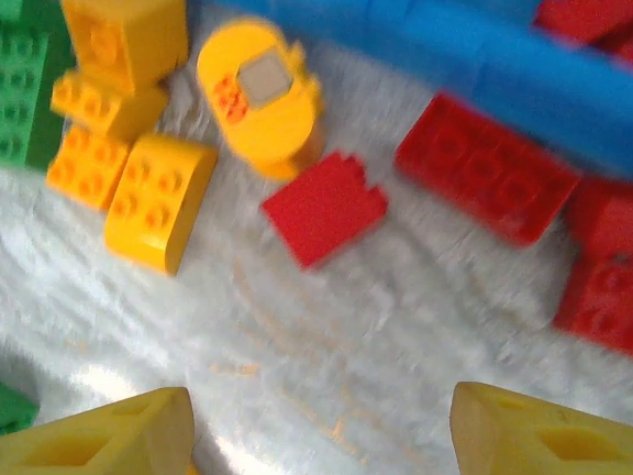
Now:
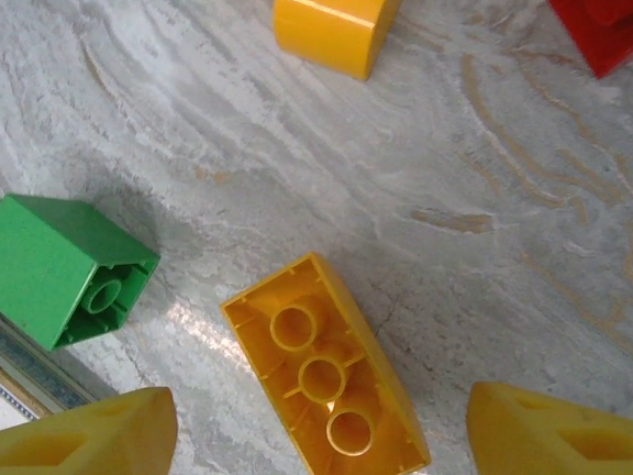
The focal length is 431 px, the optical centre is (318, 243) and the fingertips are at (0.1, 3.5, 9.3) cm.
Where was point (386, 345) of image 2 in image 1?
[198, 461]
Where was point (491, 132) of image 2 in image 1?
[255, 308]
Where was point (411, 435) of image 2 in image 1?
out of view
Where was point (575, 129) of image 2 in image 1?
[304, 303]
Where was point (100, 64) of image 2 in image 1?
out of view
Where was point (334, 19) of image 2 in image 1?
[142, 244]
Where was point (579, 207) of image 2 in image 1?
[311, 355]
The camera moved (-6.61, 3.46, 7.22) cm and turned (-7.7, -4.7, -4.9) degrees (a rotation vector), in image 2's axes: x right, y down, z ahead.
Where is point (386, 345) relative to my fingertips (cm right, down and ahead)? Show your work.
Match in image 1: (198, 461)
Lens distortion: small
With the camera's turn undone = (198, 461) rotated by (7.7, 4.7, 4.9) degrees = (226, 381)
Disparity in x = 226 - 386 = -160 px
Pixels from centre = 226 - 318 = -92 px
Depth = (focal length * move right - pixels from centre * move ahead) / disparity = (431 * (-6.61) - (-92) * 7.22) / (-160) = (-2848.91 - (-664.24)) / (-160) = -2184.67 / (-160) = 13.7 cm
Right of the camera = (x - centre x) * depth / focal length = (386 - 318) * 13.7 / 431 = 2.2 cm
Down from the camera = (y - centre y) * depth / focal length = (345 - 243) * 13.7 / 431 = 3.2 cm
From the fingertips = (right, down, depth) - fingertips = (2.2, 3.2, 13.7) - (0.1, 3.5, 9.3) = (2.1, -0.3, 4.4) cm
Would the fingertips close on that exact spot? no
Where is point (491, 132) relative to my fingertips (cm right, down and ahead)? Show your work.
Match in image 1: (255, 308)
Lens distortion: small
With the camera's turn undone = (255, 308) rotated by (7.7, 4.7, 4.9) degrees = (288, 245)
Disparity in x = 288 - 491 = -203 px
Pixels from centre = 288 - 318 = -30 px
Depth = (focal length * move right - pixels from centre * move ahead) / disparity = (431 * (-6.61) - (-30) * 7.22) / (-203) = (-2848.91 - (-216.6)) / (-203) = -2632.31 / (-203) = 13.0 cm
Right of the camera = (x - centre x) * depth / focal length = (491 - 318) * 13.0 / 431 = 5.2 cm
Down from the camera = (y - centre y) * depth / focal length = (132 - 243) * 13.0 / 431 = -3.3 cm
From the fingertips = (right, down, depth) - fingertips = (5.2, -3.3, 13.0) - (0.1, 3.5, 9.3) = (5.1, -6.8, 3.7) cm
Would the fingertips close on that exact spot? no
